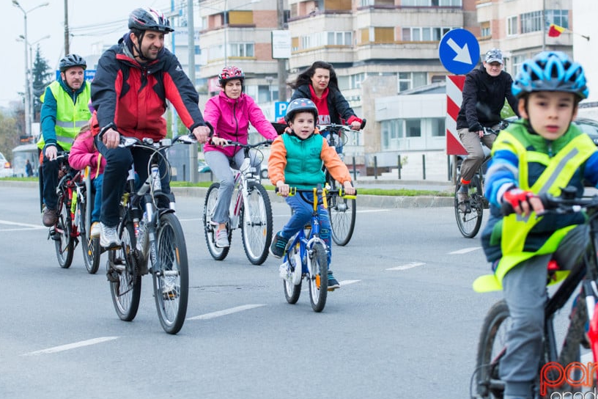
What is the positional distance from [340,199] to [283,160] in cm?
429

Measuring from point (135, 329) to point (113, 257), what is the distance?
2.23 feet

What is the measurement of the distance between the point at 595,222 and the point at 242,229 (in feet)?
25.8

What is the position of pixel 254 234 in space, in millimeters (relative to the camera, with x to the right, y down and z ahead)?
(-437, 343, 11471)

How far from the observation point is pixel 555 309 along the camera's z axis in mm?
4200

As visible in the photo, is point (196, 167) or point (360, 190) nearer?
point (360, 190)

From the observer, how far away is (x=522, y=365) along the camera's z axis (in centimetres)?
413

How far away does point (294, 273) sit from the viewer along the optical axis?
8281 millimetres

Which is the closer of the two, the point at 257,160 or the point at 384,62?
the point at 257,160

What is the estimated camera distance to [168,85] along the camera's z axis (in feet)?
26.0

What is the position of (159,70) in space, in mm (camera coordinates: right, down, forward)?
(-947, -873, 7890)

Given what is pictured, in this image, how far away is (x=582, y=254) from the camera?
403cm

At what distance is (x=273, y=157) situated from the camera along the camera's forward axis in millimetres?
8265

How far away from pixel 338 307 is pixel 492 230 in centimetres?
402

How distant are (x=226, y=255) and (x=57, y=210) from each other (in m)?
1.74

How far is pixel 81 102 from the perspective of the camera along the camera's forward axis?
37.5 ft

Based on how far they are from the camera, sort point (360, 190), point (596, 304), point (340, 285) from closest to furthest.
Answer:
point (596, 304) → point (340, 285) → point (360, 190)

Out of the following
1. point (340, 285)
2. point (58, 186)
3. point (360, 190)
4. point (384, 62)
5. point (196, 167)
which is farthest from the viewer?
point (384, 62)

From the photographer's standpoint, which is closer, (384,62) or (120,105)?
(120,105)

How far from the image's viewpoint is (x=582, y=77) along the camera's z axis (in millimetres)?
4087

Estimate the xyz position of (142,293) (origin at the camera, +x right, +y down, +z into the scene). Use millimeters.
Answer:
(-1272, 759, 9475)

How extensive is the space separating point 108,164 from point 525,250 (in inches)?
163

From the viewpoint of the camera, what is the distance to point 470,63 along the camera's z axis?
17.2 m
